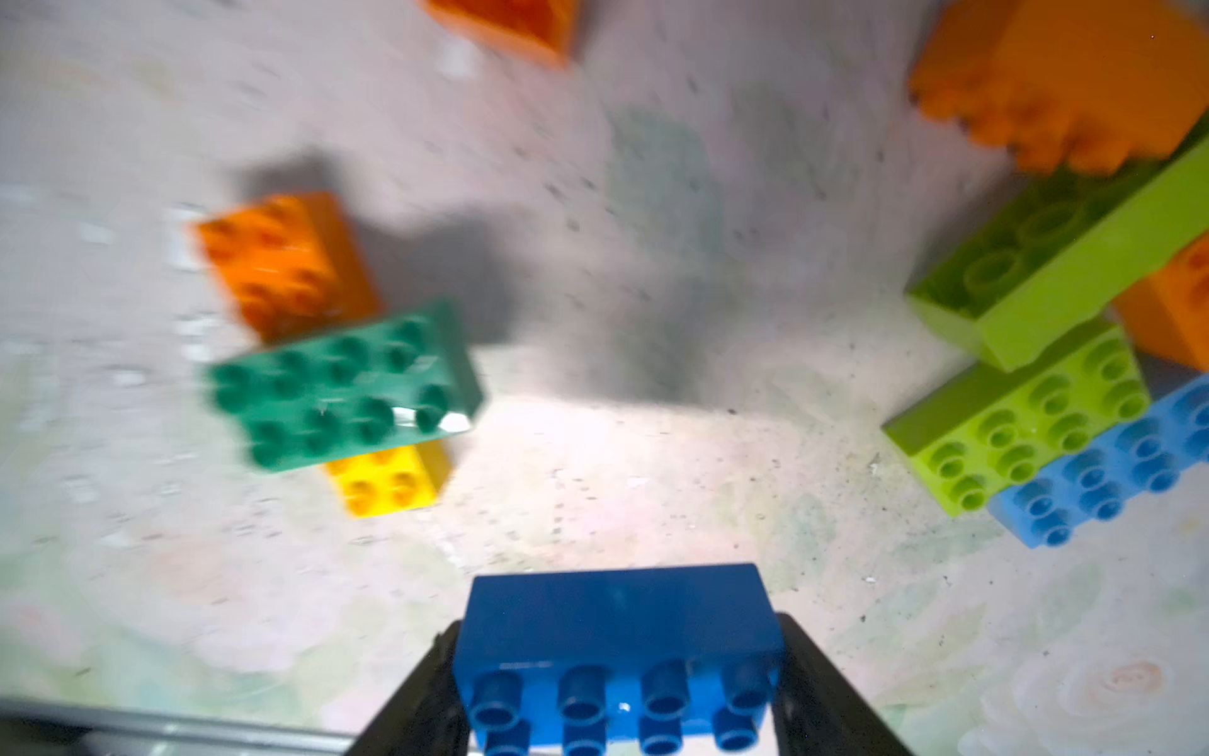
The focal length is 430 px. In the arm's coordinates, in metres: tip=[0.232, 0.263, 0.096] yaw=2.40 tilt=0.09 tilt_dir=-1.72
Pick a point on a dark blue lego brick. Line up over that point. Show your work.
Dark blue lego brick: pixel (615, 609)
Going straight down, the gripper lands at: (613, 633)
Gap right in the image ≈ 0.001 m
Gap up in the image ≈ 0.013 m
Image right, in the arm's axes = (cos(yaw), sin(yaw)) = (cos(2.40), sin(2.40)) = (-0.737, 0.675)
Image up, in the arm's axes = (-sin(yaw), cos(yaw)) = (-0.675, -0.737)
Move = gap right × image right + gap up × image up = 0.001 × (-0.737, 0.675) + 0.013 × (-0.675, -0.737) = (-0.010, -0.009) m
Target = tip + move = (0.232, 0.263) + (-0.010, -0.009) = (0.222, 0.254) m
Length of the move = √((-0.010)² + (-0.009)²) = 0.013 m
Lined up already (within 0.02 m)? 0.013 < 0.02, so yes
